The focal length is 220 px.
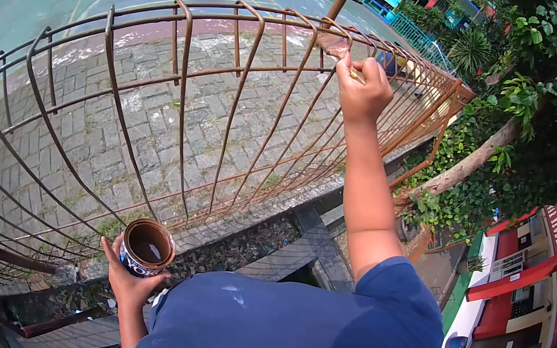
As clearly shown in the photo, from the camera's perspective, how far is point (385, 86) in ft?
0.882

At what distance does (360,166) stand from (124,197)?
1.141 m

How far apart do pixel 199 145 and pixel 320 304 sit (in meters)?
1.201

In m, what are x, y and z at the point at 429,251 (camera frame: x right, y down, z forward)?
(3.073, 1.563, 3.451)

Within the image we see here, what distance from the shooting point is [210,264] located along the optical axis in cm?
135.6

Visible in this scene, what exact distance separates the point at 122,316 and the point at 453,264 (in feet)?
20.785

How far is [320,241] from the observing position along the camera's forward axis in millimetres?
1641

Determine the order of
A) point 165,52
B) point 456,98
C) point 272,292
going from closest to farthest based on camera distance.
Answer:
1. point 272,292
2. point 456,98
3. point 165,52

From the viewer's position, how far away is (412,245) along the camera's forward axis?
2.620 meters

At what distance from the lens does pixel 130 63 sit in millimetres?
1277

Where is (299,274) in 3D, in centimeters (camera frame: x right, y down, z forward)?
(19.6, 88.8, 179.9)

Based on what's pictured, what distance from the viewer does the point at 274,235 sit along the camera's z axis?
1.664m

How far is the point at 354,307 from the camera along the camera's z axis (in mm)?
221

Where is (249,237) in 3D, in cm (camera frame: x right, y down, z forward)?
(-20.8, 47.1, 157.2)

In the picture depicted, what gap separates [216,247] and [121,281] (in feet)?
3.825

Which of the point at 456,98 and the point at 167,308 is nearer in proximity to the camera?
the point at 167,308

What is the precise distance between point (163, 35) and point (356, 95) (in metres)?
1.983

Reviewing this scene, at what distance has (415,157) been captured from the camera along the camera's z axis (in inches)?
123.56

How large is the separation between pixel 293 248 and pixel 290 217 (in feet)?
0.927

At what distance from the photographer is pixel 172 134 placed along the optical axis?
1.204 m

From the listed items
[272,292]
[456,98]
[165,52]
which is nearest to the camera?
[272,292]

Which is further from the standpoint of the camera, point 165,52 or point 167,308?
point 165,52
